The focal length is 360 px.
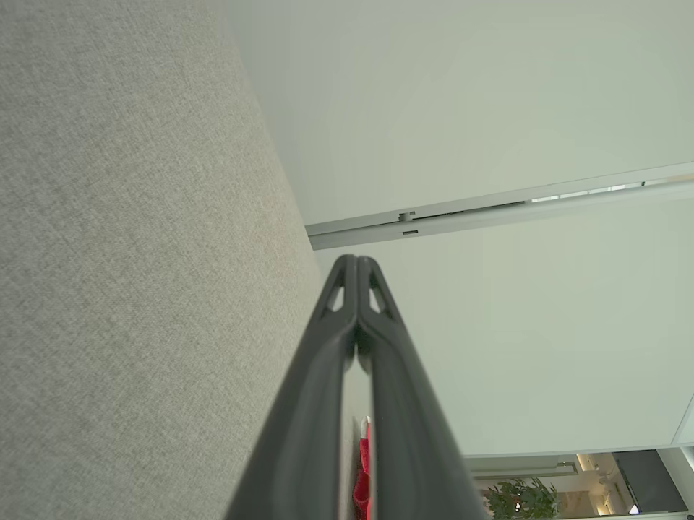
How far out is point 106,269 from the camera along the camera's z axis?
15.4 cm

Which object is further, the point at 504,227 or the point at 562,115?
the point at 504,227

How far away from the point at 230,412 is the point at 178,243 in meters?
0.115

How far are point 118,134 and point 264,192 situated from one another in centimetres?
15.4

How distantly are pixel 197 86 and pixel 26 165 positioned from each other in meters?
0.136

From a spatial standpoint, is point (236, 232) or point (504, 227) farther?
point (504, 227)

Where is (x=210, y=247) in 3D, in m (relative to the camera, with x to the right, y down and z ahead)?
(-0.087, -0.008, 0.225)

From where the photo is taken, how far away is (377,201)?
2.365 ft

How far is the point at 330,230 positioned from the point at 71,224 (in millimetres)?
641

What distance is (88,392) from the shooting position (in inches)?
5.62

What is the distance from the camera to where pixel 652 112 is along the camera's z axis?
60.8 centimetres

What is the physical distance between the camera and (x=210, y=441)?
0.209m

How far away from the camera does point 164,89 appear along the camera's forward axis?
0.653 feet

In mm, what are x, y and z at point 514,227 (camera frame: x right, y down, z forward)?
(354, -69, 747)

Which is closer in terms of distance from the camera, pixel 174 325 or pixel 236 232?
pixel 174 325

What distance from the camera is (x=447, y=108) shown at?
0.601m

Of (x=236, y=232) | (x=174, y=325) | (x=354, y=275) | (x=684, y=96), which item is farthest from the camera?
(x=684, y=96)

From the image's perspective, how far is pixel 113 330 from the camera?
0.511 ft

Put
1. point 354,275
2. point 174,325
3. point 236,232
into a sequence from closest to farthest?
point 354,275 < point 174,325 < point 236,232

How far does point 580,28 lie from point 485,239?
40.3cm

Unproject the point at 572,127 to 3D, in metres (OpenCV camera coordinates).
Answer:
(0.408, -0.240, 0.626)

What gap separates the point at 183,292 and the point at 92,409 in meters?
0.071

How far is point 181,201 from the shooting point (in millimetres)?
204
